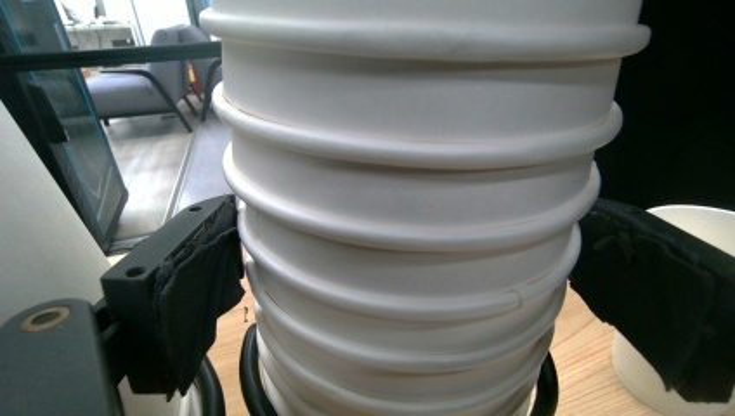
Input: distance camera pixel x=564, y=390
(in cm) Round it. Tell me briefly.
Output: It's about 25 cm away.
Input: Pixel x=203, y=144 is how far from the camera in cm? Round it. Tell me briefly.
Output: 271 cm or so.
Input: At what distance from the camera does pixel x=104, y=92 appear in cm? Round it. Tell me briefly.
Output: I'd say 264 cm.
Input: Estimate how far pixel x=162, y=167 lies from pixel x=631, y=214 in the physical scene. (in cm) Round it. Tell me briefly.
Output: Just about 265 cm.
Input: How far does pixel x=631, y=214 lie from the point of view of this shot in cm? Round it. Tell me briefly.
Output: Its depth is about 8 cm.
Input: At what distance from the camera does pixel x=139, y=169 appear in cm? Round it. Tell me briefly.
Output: Maybe 232 cm.
